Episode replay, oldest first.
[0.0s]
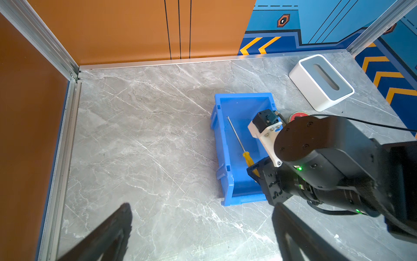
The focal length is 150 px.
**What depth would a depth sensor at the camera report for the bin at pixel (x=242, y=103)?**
38.7cm

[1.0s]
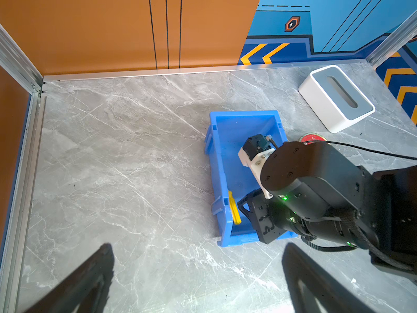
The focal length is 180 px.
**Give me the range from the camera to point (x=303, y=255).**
8.5cm

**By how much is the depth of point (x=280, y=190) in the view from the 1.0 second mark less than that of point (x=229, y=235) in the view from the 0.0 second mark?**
17.6cm

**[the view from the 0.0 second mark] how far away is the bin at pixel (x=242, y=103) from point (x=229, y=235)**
30.7cm

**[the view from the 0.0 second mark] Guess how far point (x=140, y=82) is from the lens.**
48.8cm

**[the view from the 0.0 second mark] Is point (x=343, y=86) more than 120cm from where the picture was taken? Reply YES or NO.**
NO

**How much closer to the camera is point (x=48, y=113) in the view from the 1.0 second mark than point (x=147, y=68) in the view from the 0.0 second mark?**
10.0cm

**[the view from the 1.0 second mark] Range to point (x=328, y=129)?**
54.3cm

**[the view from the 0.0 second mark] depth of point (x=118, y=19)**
41.9cm

